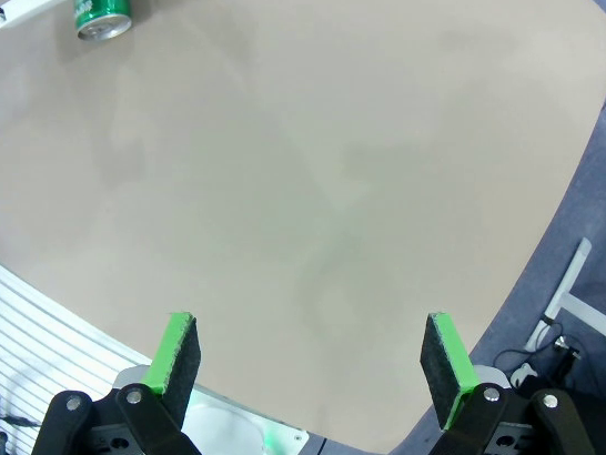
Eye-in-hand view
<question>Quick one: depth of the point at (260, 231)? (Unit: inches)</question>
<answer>14.1 in</answer>
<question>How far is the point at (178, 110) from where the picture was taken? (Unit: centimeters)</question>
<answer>33.5 cm</answer>
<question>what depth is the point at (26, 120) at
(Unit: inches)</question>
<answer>12.9 in</answer>
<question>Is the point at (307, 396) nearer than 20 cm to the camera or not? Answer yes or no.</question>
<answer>No</answer>
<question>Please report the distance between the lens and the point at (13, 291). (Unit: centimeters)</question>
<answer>47.3 cm</answer>
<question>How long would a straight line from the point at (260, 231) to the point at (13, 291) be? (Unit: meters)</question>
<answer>0.409 m</answer>
